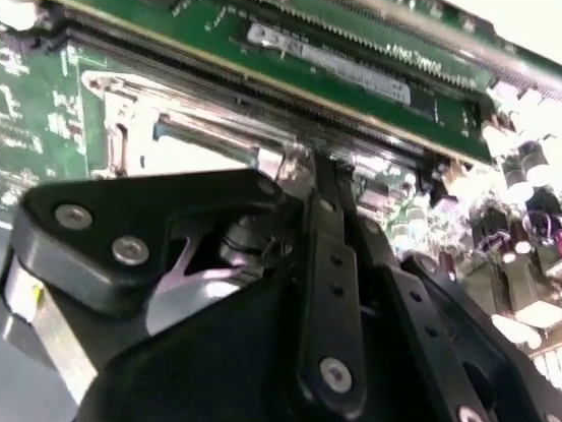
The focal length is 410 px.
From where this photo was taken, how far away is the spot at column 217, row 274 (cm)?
I'd estimate 10.7 cm.
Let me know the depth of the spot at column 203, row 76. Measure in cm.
13.7 cm or so.
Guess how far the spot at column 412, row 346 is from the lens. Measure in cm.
Depth: 7.6 cm.
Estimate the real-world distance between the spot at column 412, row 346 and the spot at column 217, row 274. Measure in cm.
Just about 5.3 cm.
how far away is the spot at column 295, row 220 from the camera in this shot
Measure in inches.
The camera is 4.7 in from the spot at column 295, row 220.
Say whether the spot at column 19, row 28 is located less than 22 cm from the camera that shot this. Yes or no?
yes
